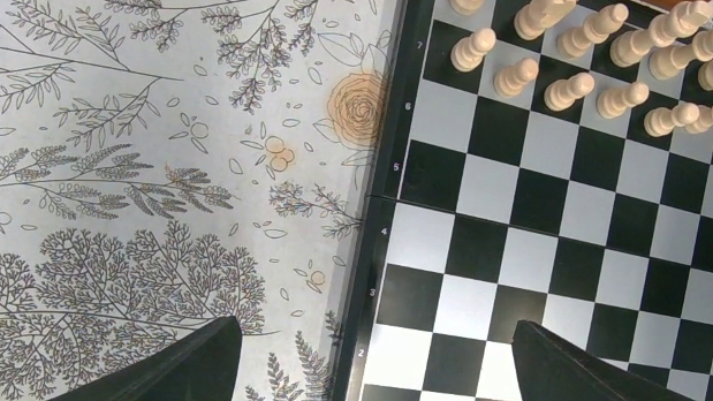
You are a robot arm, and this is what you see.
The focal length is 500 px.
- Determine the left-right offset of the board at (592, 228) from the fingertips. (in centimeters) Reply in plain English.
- It's 12.0 centimetres to the right.
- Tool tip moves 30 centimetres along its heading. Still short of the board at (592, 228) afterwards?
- no
